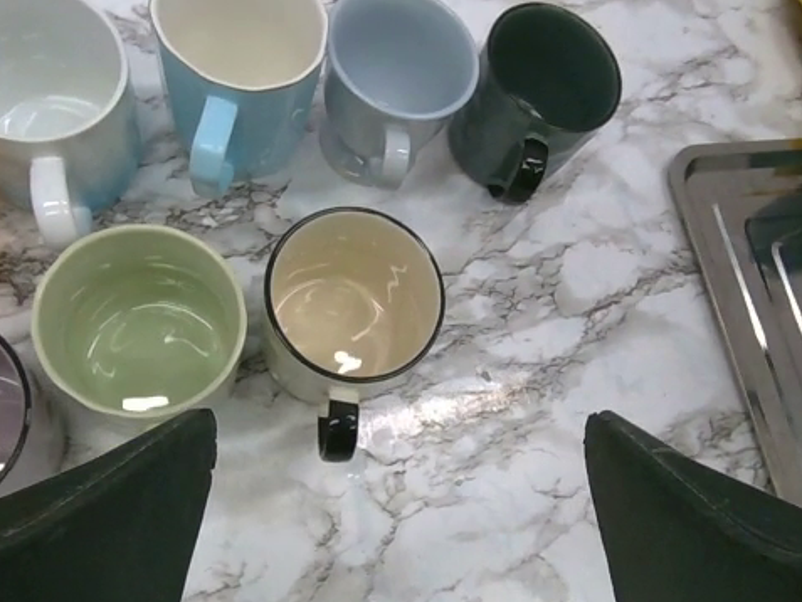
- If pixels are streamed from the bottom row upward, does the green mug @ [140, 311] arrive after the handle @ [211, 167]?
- No.
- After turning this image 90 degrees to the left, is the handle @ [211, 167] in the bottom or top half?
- Bottom.
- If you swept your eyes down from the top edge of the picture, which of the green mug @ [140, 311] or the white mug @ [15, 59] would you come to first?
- The white mug.
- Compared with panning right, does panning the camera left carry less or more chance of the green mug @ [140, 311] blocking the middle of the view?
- More.
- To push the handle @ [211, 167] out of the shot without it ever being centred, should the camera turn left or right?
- Right.
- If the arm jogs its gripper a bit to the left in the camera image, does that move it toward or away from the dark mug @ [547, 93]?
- Away from.
